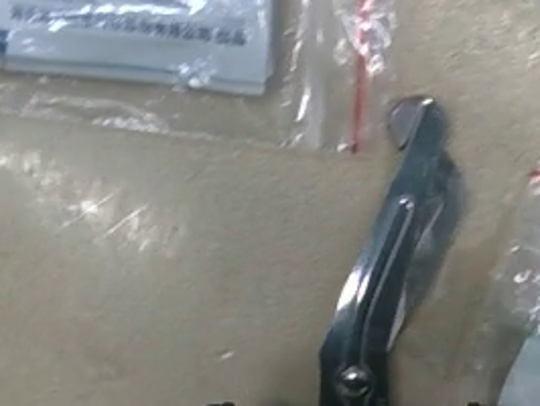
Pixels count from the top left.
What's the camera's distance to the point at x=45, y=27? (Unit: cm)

Maybe 15.2 cm.

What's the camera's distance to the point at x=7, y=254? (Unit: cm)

Maybe 16.8 cm.

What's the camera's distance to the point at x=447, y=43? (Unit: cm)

Maybe 14.8 cm.

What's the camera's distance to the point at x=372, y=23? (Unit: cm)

Maybe 14.9 cm.

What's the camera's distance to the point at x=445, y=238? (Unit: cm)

Maybe 15.1 cm.

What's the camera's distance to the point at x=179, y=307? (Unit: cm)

Maybe 16.3 cm.

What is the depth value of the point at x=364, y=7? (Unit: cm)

It's roughly 14.9 cm from the lens.

